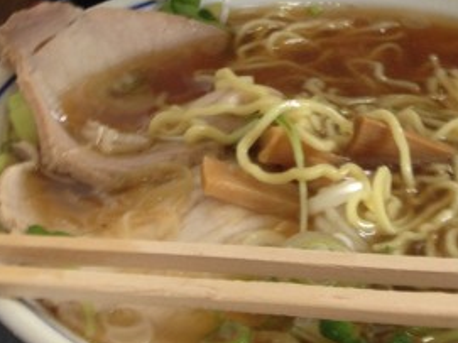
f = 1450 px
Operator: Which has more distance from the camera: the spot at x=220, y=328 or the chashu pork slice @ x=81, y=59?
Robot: I think the chashu pork slice @ x=81, y=59.
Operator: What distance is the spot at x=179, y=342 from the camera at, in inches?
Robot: Depth: 12.1 in.
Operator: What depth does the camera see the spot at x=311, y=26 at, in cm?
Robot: 42.1 cm, roughly.
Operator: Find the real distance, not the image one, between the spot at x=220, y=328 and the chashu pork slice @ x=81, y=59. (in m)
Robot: Estimated: 0.100 m.
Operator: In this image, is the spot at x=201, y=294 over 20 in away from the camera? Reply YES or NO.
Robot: NO
